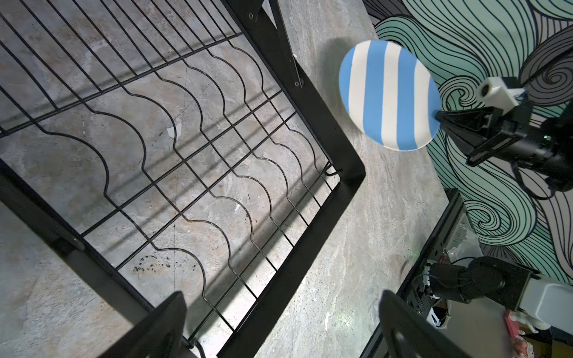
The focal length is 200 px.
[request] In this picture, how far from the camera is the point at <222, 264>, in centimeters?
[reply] 22.9 cm
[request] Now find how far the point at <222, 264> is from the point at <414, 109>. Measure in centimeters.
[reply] 40.7 cm
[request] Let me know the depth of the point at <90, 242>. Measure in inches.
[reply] 7.0 in
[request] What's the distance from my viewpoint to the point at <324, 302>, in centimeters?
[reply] 29.4 cm
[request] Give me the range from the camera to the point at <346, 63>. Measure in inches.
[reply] 13.7 in
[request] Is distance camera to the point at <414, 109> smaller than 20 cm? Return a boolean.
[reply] false
